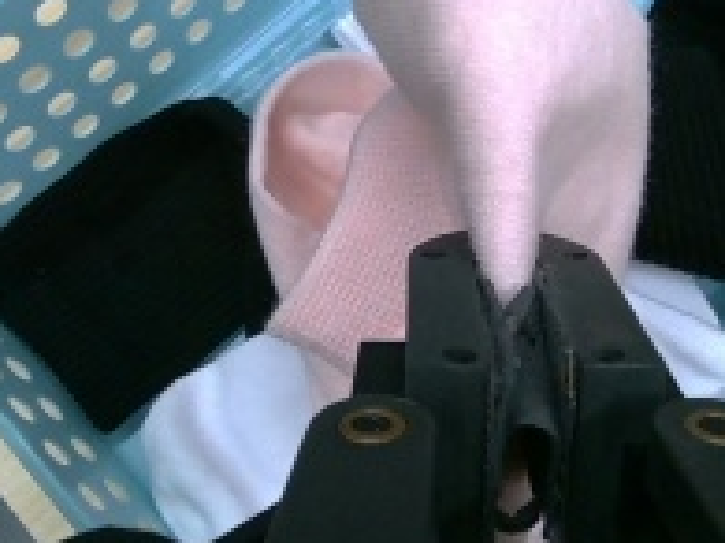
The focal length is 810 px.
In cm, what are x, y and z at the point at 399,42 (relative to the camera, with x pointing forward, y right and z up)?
(12.5, 0.6, 3.5)

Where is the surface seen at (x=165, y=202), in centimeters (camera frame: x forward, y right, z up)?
(25.8, -6.1, 2.2)

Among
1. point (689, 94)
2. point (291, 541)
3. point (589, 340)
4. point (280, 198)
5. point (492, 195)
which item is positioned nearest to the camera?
point (291, 541)

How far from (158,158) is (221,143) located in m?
0.023

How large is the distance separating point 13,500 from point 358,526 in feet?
0.739

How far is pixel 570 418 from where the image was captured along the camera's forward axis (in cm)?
8.1

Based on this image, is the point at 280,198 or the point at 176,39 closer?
the point at 280,198

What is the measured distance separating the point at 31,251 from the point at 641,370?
0.219m

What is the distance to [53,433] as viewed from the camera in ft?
0.734

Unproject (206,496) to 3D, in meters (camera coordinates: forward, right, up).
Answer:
(0.232, -0.043, -0.063)

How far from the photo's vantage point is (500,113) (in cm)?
11.3

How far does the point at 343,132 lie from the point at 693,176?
95 millimetres

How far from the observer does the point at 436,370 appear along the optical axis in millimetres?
82

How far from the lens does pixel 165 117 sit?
0.252 meters

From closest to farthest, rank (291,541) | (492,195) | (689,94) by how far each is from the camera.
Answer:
(291,541) → (492,195) → (689,94)

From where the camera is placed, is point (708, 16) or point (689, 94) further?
point (708, 16)

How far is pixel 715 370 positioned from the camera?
20.1 centimetres

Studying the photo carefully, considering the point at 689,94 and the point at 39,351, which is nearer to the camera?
the point at 689,94

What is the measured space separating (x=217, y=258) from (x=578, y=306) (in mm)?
174

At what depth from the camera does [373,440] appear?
71 millimetres

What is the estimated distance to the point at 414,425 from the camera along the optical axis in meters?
0.072

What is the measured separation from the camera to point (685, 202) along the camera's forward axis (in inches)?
8.31

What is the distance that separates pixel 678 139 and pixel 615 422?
0.157 meters
